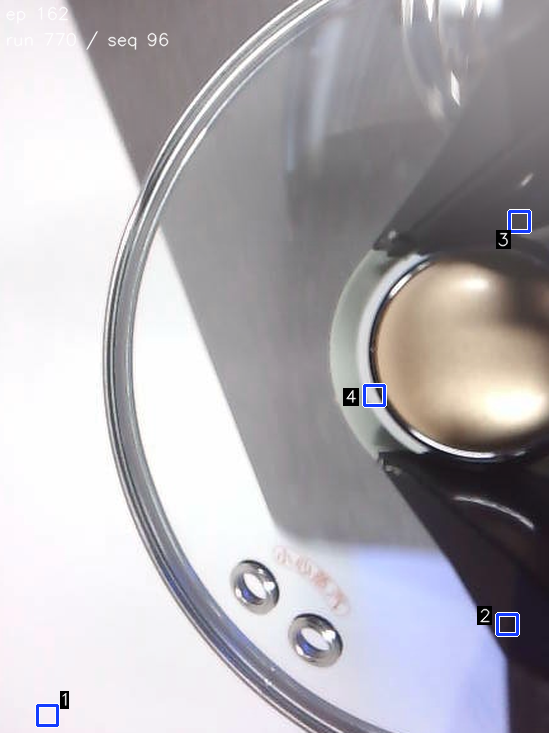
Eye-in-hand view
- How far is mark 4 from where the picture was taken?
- 10.9 cm.
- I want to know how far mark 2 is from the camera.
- 7.6 cm.
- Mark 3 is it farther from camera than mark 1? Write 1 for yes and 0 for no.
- 0
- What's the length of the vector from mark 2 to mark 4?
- 4.5 cm.
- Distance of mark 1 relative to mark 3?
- 74.1 cm.
